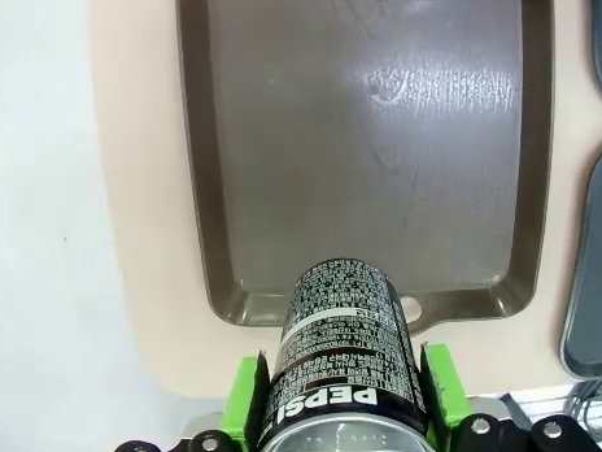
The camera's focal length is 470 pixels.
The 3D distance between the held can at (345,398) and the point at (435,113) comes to twenty-eight centimetres.
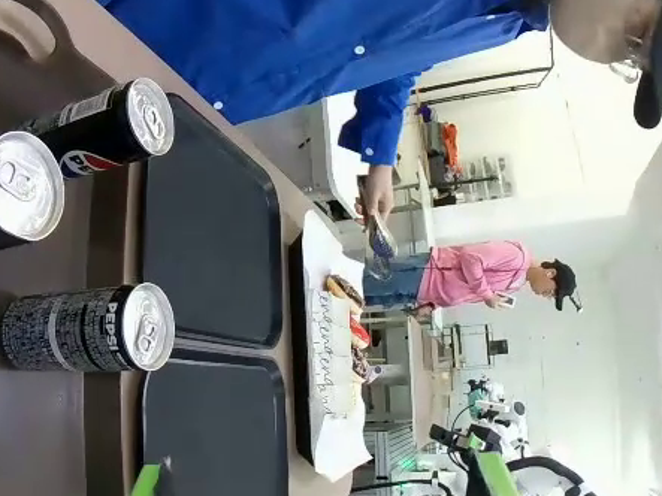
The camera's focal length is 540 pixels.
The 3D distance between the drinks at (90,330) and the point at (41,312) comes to five centimetres.
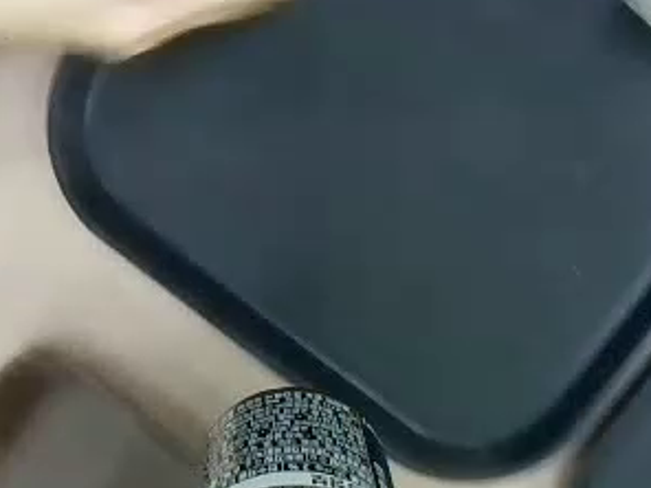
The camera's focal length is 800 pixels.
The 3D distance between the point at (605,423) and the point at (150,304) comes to twenty centimetres.
